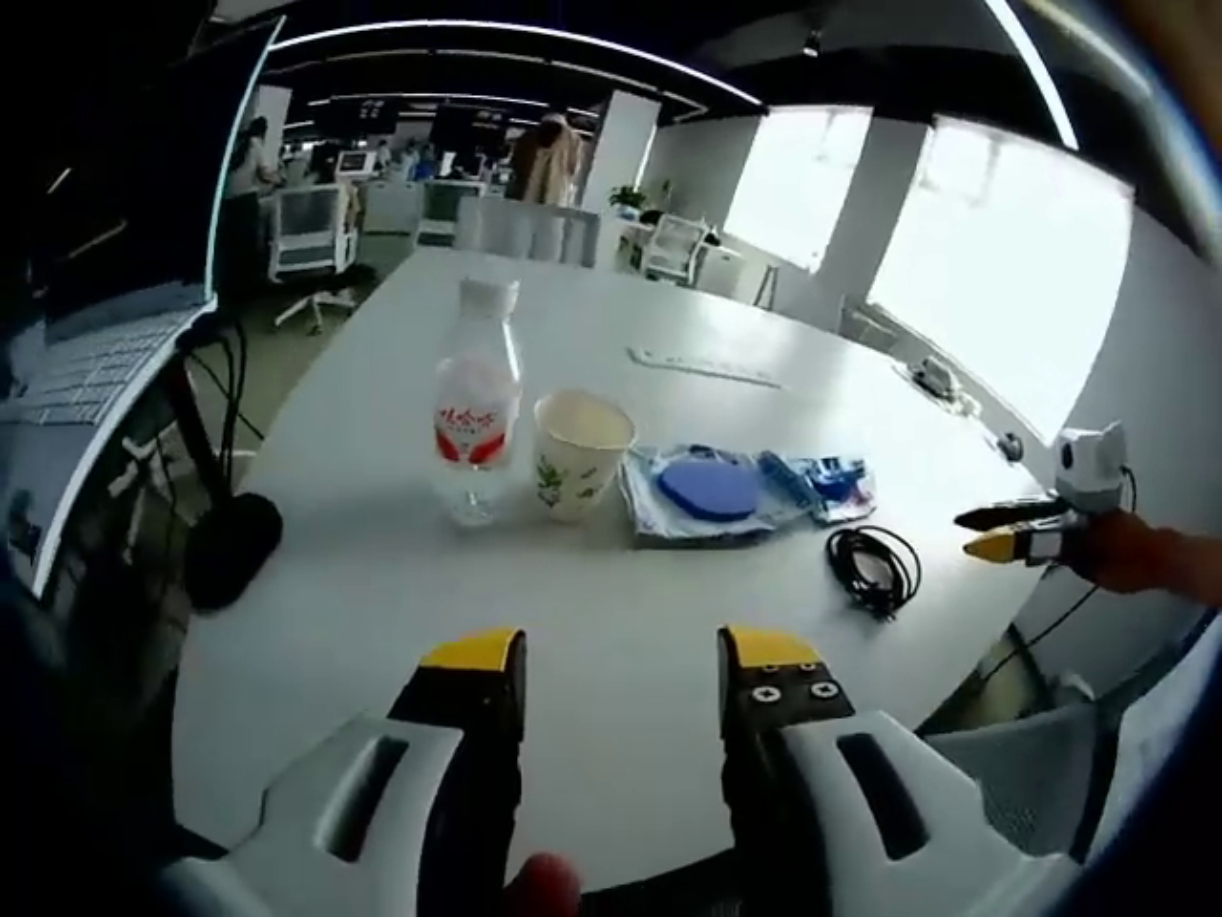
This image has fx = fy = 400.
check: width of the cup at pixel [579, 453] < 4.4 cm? no
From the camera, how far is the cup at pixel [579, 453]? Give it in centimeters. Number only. 26.1
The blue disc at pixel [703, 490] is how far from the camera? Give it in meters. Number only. 0.367
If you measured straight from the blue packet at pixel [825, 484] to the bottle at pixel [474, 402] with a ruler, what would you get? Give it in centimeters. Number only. 37.5
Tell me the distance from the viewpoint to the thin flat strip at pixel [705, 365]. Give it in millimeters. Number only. 656
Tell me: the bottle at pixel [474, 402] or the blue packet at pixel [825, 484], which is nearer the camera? bottle
